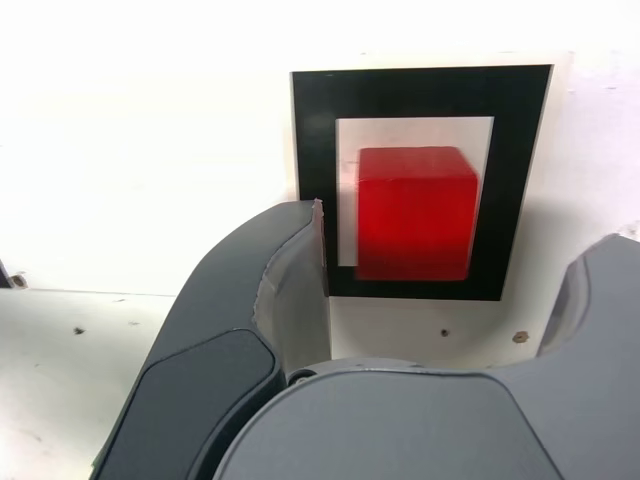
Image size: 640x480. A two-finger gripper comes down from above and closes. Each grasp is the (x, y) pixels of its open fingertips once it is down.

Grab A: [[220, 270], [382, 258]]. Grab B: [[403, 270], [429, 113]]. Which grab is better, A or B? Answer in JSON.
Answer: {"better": "B", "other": "finger_hits_object"}

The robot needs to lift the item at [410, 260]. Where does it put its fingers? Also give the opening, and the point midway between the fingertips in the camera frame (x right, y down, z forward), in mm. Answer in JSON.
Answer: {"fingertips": [[331, 198], [483, 200]], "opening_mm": 62, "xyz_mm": [37, -17, 162]}

